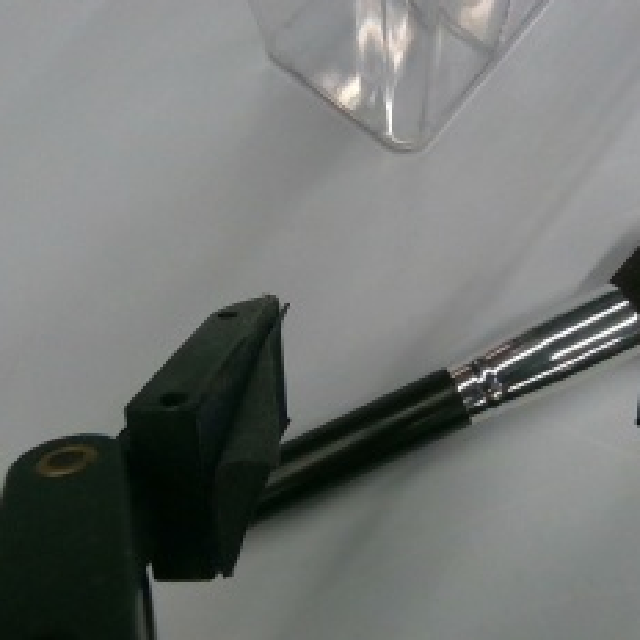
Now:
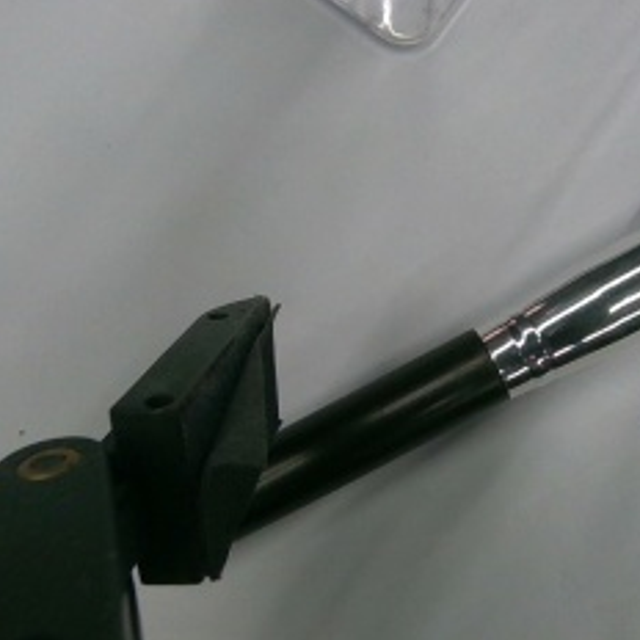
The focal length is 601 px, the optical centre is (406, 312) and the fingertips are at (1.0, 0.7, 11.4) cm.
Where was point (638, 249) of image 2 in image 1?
[574, 312]
